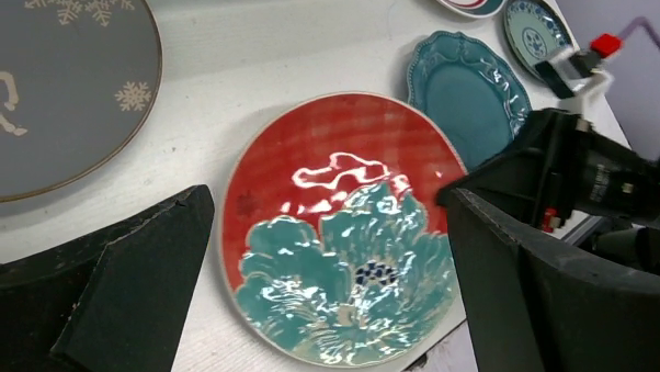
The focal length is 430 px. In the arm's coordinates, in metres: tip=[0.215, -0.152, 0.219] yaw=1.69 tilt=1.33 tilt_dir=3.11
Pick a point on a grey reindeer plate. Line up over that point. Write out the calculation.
Grey reindeer plate: at (79, 34)
Going straight down, the gripper lands at: (192, 267)
Gap right in the image ≈ -0.107 m
Gap up in the image ≈ 0.159 m
Image right, in the arm's axes = (cos(yaw), sin(yaw)) = (cos(1.69), sin(1.69)) = (-0.119, 0.993)
Image up, in the arm's axes = (-sin(yaw), cos(yaw)) = (-0.993, -0.119)
Move = gap right · image right + gap up · image up = -0.107 · (-0.119, 0.993) + 0.159 · (-0.993, -0.119) = (-0.145, -0.125) m
Goal = tip + move = (0.215, -0.152) + (-0.145, -0.125) = (0.070, -0.277) m
Distance to move = √((-0.145)² + (-0.125)²) = 0.191 m
Lined up to begin with (within 0.02 m)? 0.191 ≥ 0.02, so no
